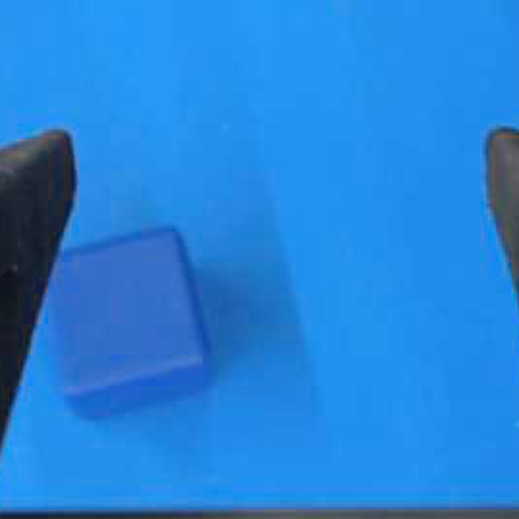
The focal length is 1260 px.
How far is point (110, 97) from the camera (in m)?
0.392
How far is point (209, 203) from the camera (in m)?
0.381
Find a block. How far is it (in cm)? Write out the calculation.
Position in the image: (132, 321)
Endpoints: (104, 239), (146, 404)
Size in pixels = √((146 − 104)² + (404 − 239)²) = 170 px
Physical size ≈ 4.9 cm
Distance from the camera = focal length × physical size / size in pixels = 1260 × 4.9 / 170 = 36.3 cm
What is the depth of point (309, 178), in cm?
38.6
